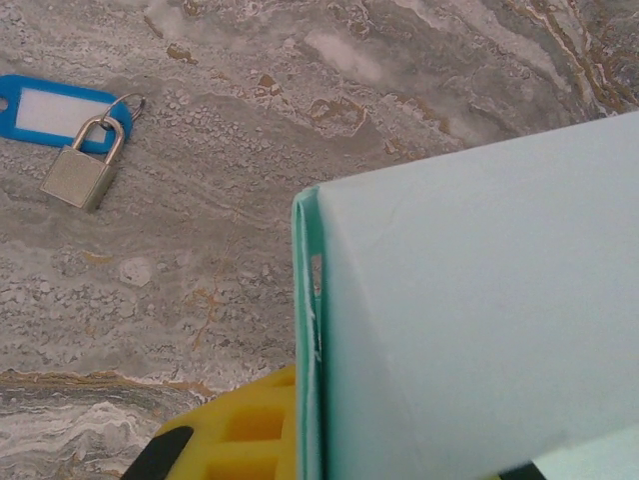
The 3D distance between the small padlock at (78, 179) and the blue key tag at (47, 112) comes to 0.029 m.
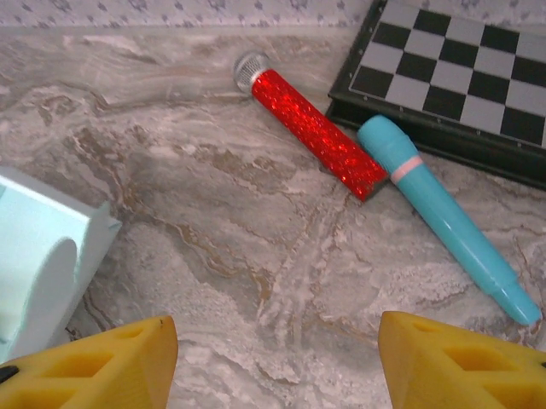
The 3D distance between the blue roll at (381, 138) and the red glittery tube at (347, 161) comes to 0.043 m.
